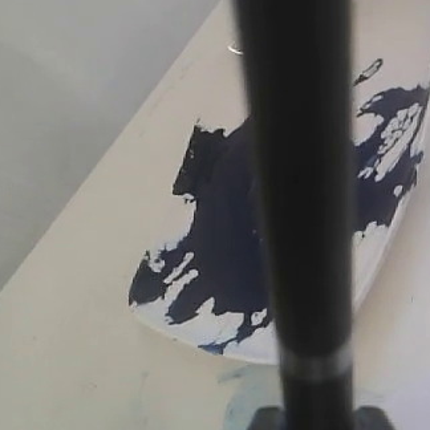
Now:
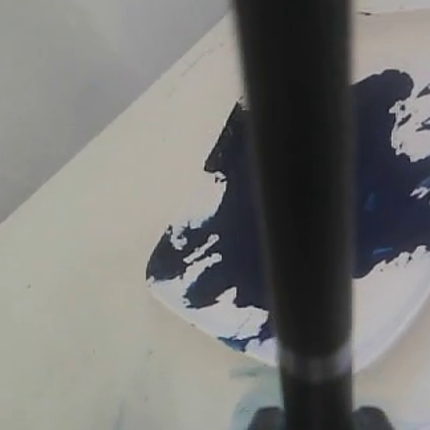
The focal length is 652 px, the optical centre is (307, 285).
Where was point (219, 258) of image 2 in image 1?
[196, 273]
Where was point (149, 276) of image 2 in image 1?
[131, 302]
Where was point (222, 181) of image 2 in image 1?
[191, 201]
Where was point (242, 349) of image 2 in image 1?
[221, 352]
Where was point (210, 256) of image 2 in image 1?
[187, 273]
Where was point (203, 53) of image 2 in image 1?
[165, 89]
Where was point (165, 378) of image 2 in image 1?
[159, 398]
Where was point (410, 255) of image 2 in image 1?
[363, 233]
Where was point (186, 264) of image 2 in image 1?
[166, 285]
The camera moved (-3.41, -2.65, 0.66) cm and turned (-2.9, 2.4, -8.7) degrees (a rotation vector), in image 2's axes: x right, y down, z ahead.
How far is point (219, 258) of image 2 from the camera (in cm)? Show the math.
Same point in image 1: (196, 273)
Lens distortion: small
Without the rotation = (196, 273) rotated by (2.9, -2.4, 8.7) degrees = (173, 221)
Disparity in x = 173 - 219 = -46 px
Pixels from centre = 173 - 307 = -134 px
Depth = (focal length × move right - pixels from centre × move ahead) / disparity = (652 × (-3.41) - (-134) × 0.66) / (-46) = (-2223.32 - (-88.44)) / (-46) = -2134.88 / (-46) = 46.4 cm
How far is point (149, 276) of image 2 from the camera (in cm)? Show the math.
Same point in image 1: (131, 302)
Lens distortion: small
Without the rotation = (131, 302) rotated by (2.9, -2.4, 8.7) degrees = (103, 240)
Disparity in x = 103 - 149 = -46 px
Pixels from centre = 103 - 307 = -204 px
Depth = (focal length × move right - pixels from centre × move ahead) / disparity = (652 × (-3.41) - (-204) × 0.66) / (-46) = (-2223.32 - (-134.64)) / (-46) = -2088.68 / (-46) = 45.4 cm
